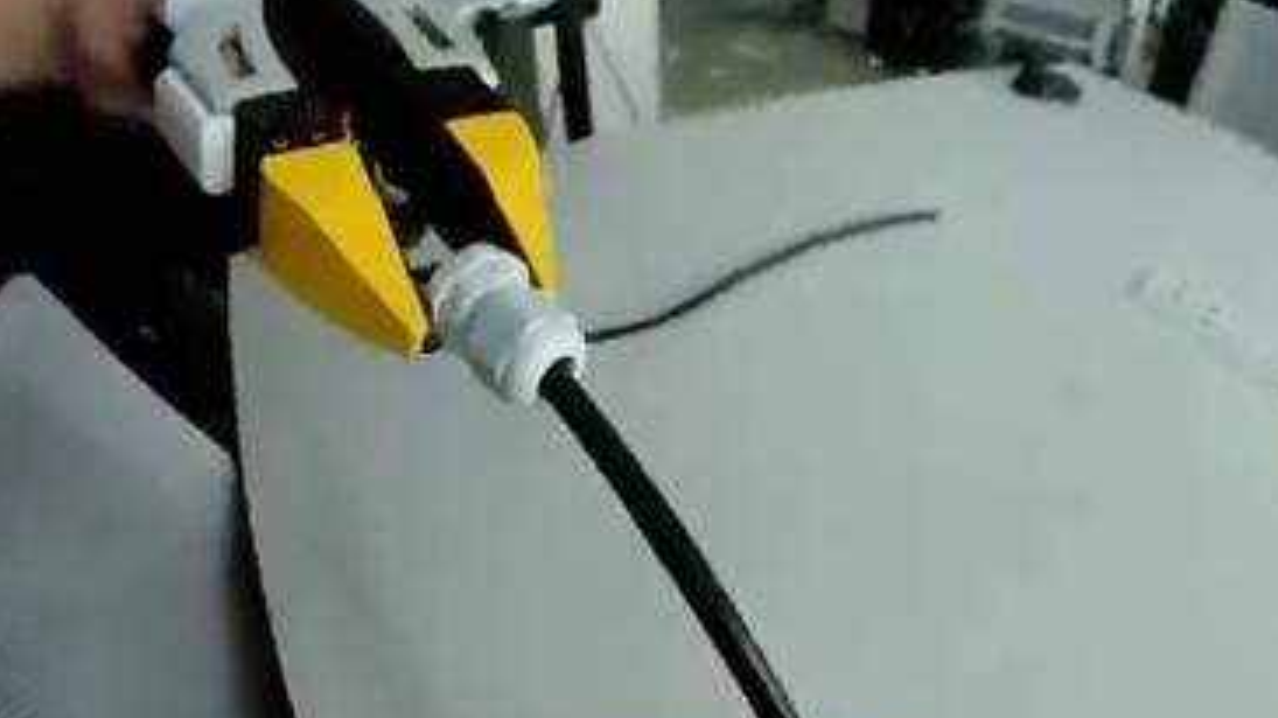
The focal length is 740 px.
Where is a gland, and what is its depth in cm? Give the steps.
Pixel: (495, 323)
Edge pixels: (466, 363), (543, 291)
Size in the image = √((543 - 466)² + (363 - 291)²) = 105 px
Actual size ≈ 1.9 cm
Distance = focal length · actual size / size in the image = 740 · 1.9 / 105 = 13.4 cm
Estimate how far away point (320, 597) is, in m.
0.274
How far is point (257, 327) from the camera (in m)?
0.422
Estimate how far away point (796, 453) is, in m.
0.353
